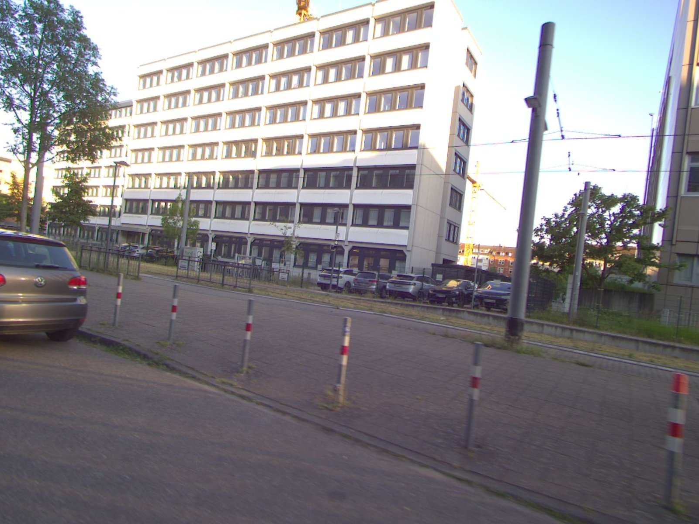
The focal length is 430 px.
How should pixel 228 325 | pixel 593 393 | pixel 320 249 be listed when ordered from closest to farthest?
1. pixel 593 393
2. pixel 228 325
3. pixel 320 249

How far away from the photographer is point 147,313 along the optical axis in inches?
335

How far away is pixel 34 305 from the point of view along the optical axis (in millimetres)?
5242

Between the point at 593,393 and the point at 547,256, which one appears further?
the point at 547,256

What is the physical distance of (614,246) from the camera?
23.2 metres

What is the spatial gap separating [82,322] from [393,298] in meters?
17.8

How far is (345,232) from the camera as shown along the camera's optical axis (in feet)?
124

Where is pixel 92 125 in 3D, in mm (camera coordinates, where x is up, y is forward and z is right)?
(3140, 10311, -6146)

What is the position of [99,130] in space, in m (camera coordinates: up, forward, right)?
(3.13, 10.68, -6.19)

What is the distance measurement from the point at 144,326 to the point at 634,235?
2485 cm

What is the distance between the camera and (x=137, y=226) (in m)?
55.2

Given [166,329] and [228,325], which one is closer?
[166,329]

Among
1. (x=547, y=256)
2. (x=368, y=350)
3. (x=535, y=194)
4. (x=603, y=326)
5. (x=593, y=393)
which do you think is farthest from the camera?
(x=547, y=256)

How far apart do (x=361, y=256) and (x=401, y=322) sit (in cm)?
2651

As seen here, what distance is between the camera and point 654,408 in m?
5.65

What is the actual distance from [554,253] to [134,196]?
51571mm

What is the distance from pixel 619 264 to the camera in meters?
21.1

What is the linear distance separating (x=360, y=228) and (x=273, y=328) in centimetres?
2939

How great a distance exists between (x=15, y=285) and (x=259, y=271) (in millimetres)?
22838

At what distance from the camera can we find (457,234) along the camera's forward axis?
43.2m

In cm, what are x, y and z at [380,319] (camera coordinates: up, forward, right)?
(-140, 1091, 78)

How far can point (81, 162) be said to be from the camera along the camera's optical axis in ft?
37.6

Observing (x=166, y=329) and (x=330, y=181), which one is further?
(x=330, y=181)
